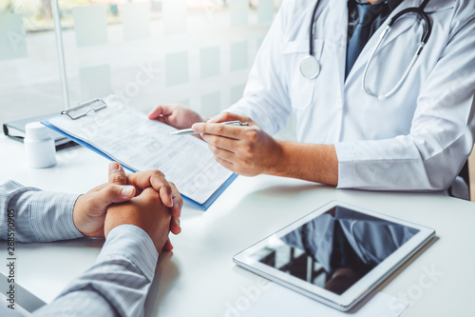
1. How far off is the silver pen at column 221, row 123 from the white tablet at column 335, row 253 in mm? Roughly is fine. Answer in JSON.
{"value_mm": 365}
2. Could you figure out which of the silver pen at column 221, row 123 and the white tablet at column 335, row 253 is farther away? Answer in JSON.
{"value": "silver pen"}
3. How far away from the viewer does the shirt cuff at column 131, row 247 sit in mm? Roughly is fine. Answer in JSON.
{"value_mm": 822}
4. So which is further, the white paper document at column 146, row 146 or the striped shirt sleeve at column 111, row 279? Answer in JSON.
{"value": "white paper document"}
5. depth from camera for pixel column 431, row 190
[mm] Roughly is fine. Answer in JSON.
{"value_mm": 1090}
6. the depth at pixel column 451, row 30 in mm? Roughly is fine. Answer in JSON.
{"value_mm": 1176}
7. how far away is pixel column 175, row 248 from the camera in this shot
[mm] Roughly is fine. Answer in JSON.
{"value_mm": 905}
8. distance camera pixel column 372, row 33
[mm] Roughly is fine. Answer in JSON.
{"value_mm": 1301}
